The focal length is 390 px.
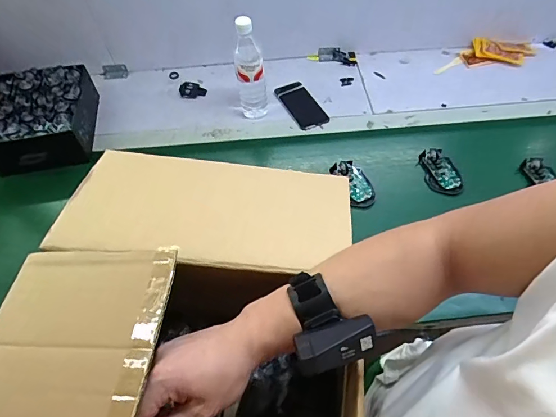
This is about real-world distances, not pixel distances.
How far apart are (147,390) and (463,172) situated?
735mm

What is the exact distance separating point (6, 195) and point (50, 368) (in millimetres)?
622

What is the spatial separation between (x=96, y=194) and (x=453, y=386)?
465mm

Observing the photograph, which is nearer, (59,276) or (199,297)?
(59,276)

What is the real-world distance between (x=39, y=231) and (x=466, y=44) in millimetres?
1098

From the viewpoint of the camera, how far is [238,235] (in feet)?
1.919

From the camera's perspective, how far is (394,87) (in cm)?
96.2

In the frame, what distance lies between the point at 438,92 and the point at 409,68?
11.3 cm

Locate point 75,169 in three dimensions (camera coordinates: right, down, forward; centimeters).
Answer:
(-42.0, -8.2, 84.4)

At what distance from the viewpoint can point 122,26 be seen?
3.274 feet

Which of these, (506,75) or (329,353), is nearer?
(329,353)

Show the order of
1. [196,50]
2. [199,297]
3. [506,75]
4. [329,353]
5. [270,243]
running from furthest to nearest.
[196,50] → [506,75] → [270,243] → [199,297] → [329,353]

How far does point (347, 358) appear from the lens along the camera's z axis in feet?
1.055

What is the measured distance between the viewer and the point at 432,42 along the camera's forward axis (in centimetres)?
99.9

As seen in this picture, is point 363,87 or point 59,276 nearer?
point 59,276

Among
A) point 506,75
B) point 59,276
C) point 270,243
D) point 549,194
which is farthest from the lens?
point 506,75

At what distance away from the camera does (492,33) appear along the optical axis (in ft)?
3.227

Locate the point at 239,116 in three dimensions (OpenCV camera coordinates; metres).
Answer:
(-0.089, -0.218, 0.931)

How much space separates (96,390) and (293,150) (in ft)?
2.040

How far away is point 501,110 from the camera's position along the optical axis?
34.83 inches

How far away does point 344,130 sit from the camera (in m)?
0.884

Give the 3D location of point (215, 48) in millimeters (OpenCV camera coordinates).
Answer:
(-166, -431, 1065)

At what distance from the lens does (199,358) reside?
0.343 meters
